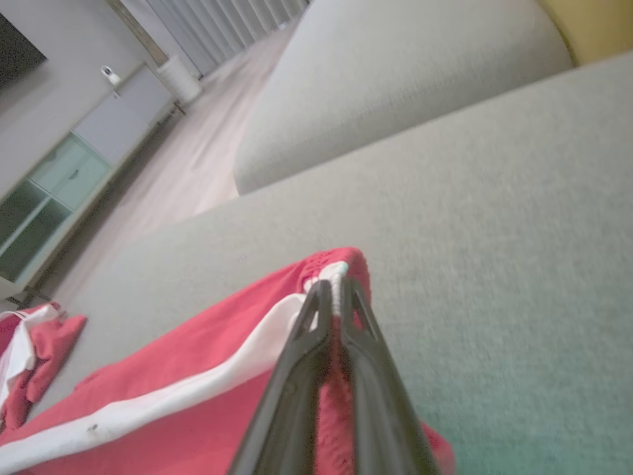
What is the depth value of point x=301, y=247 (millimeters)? 275 mm.
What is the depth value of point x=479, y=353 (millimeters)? 148 mm.
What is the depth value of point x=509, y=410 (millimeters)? 128 mm.
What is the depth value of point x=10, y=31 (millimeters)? 2257 mm.
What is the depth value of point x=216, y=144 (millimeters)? 2003 mm.
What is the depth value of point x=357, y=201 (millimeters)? 280 mm.
